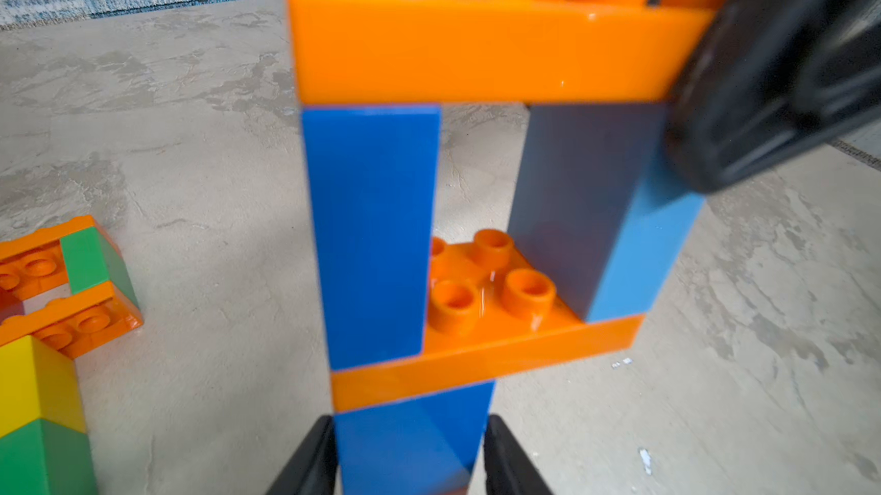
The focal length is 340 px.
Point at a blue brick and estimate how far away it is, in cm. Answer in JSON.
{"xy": [372, 147], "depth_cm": 4.4}
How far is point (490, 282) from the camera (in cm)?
7.2
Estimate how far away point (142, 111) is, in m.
0.295
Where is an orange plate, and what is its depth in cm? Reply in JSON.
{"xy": [379, 47], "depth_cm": 4.0}
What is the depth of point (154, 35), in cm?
37.1
